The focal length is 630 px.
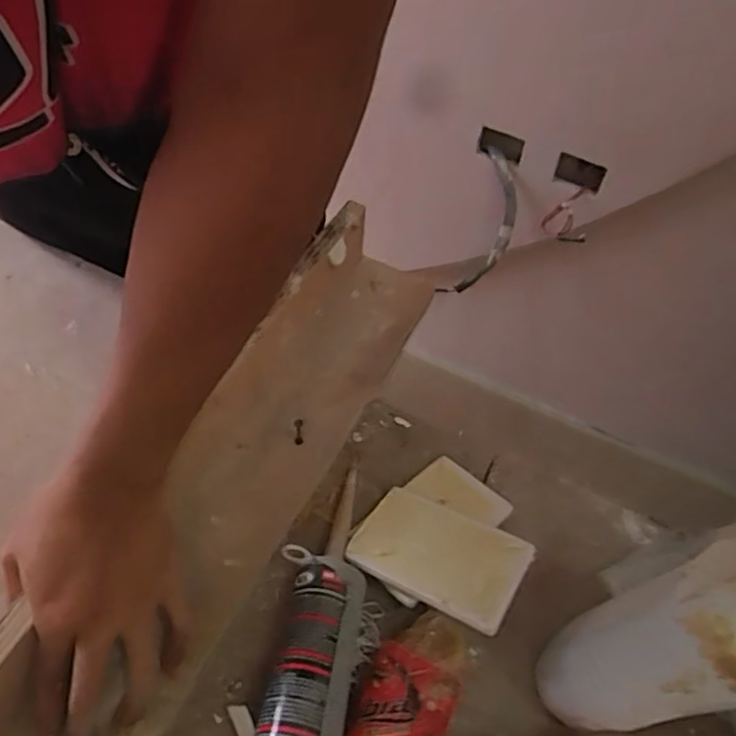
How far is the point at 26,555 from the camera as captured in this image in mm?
369

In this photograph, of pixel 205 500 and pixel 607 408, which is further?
pixel 607 408

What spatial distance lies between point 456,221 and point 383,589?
0.785 metres

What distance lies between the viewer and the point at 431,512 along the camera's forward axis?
19.67 inches

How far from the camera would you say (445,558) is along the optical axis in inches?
18.16

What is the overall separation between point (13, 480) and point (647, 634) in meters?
0.472

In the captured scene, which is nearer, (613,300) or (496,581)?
(496,581)

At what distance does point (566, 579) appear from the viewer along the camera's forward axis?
50.7 cm

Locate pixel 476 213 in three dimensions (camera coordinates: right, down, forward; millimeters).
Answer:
(189, -271, 1110)

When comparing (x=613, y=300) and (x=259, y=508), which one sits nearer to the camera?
(x=259, y=508)

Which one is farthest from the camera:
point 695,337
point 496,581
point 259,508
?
point 695,337

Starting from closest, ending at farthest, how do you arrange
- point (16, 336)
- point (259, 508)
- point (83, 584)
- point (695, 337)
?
point (83, 584) < point (259, 508) < point (16, 336) < point (695, 337)

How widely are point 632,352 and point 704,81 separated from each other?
0.593m

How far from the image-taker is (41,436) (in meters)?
0.530

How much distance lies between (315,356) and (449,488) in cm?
17.7

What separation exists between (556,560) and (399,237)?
73.0cm

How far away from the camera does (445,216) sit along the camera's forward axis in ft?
3.666

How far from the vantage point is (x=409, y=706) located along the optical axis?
393 millimetres

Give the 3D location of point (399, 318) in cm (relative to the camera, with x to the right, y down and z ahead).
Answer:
(3.1, -4.8, 61.6)

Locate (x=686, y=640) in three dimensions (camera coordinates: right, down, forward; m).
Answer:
(0.147, 0.126, 0.296)

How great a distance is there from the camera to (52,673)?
1.230 feet

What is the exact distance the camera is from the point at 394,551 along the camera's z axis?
0.463 m
